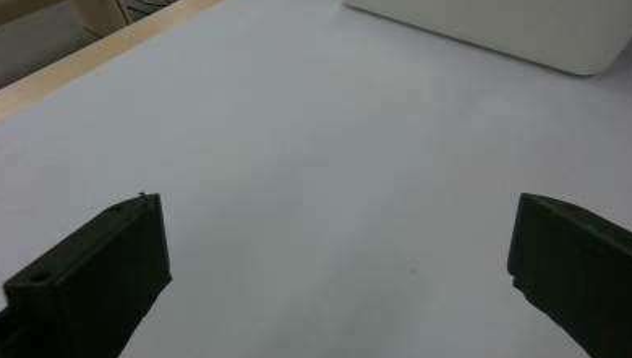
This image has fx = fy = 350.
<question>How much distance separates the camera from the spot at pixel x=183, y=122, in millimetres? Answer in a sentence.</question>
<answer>The spot at pixel x=183, y=122 sits 287 millimetres from the camera.</answer>
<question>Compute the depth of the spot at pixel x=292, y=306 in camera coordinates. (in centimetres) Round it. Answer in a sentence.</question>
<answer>From the lens, the spot at pixel x=292, y=306 is about 19 centimetres away.</answer>
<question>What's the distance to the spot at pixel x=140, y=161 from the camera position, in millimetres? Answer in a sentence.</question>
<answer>Seen from the camera, the spot at pixel x=140, y=161 lies at a depth of 260 millimetres.</answer>
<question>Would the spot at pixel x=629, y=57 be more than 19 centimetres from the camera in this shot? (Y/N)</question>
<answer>Y.</answer>
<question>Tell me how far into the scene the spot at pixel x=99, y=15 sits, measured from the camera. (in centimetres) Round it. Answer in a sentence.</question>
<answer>Looking through the camera, the spot at pixel x=99, y=15 is about 158 centimetres away.</answer>
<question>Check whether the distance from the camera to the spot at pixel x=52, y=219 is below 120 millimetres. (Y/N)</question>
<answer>N.</answer>
